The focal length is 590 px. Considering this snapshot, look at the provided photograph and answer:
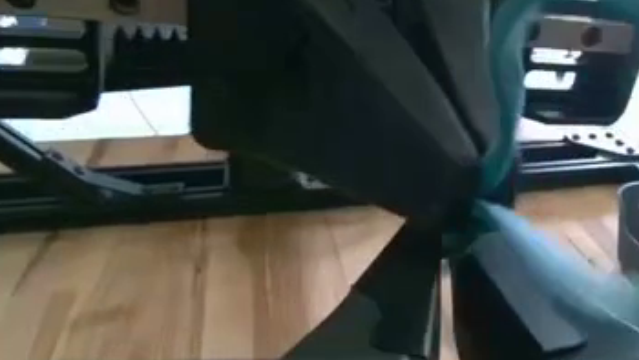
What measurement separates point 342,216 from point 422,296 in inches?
17.86

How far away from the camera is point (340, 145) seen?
0.10m

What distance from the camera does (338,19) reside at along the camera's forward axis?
0.333ft

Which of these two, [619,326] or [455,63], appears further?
[455,63]

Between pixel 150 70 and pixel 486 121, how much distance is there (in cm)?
9.2

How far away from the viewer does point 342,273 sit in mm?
451

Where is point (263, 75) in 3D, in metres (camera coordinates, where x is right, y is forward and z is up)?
(-0.011, 0.127, 0.022)

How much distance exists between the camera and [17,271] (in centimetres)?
46.6

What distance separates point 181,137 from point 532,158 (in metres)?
0.37

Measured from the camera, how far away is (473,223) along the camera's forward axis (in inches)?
3.45

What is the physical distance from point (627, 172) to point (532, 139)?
100mm

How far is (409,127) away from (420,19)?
0.03 metres

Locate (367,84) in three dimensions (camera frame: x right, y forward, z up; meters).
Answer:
(0.008, 0.094, 0.015)

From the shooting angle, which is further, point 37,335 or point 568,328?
point 37,335

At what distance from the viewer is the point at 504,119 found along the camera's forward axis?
0.286 ft

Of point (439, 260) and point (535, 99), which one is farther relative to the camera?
point (535, 99)

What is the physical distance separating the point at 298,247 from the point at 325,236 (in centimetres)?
2.7

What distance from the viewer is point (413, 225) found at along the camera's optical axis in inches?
3.68

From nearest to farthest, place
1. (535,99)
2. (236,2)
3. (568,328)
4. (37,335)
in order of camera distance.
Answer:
(568,328) → (236,2) → (535,99) → (37,335)

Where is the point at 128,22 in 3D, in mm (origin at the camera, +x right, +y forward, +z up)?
(-42, 135, 35)

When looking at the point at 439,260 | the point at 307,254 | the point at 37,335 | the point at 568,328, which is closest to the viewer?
the point at 568,328

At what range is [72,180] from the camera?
1.662 ft

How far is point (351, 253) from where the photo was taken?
1.558 ft
